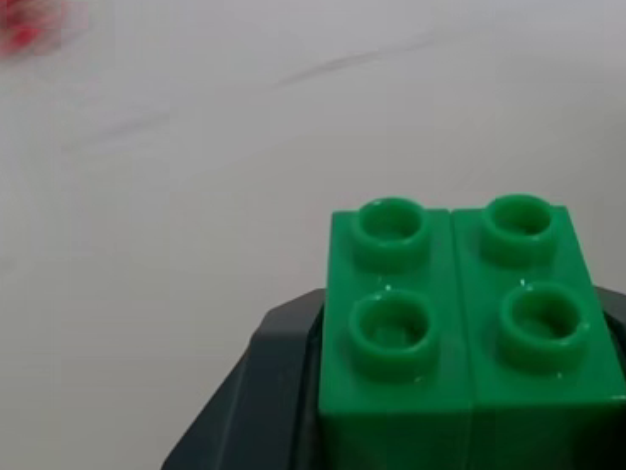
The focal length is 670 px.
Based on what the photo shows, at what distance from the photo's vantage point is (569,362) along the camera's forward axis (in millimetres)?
65

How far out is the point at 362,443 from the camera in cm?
6.9

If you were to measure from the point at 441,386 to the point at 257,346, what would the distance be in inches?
0.83

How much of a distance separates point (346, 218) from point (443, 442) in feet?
0.106

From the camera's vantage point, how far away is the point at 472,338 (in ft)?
0.232

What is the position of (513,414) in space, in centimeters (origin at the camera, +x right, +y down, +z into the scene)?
(2.0, 1.8, 6.4)

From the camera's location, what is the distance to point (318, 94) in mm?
270

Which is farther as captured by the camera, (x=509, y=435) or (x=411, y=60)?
(x=411, y=60)

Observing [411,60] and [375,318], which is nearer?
[375,318]

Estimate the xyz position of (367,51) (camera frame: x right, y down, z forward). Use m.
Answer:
(0.025, -0.082, 0.303)

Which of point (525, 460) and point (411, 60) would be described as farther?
point (411, 60)

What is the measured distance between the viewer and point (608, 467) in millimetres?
69

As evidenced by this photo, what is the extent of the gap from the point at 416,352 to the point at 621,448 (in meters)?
0.024

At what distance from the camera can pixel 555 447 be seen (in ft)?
0.221

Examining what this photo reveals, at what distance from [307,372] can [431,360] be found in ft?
0.044

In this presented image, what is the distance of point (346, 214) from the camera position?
0.088 m

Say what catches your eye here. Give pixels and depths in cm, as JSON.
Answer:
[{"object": "green cube", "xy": [463, 358], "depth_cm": 6.9}]

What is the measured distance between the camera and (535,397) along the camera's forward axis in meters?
0.064
